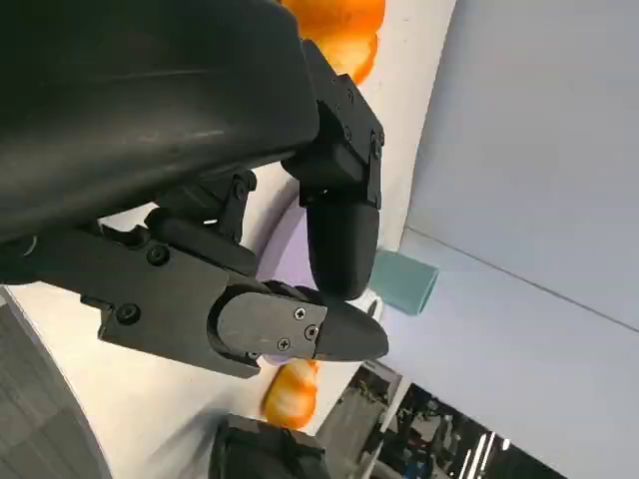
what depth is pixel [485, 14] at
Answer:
45.8 cm
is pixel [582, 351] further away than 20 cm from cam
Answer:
Yes
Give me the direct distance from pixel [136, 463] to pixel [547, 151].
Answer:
53.8 cm
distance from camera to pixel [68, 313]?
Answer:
18.4 cm
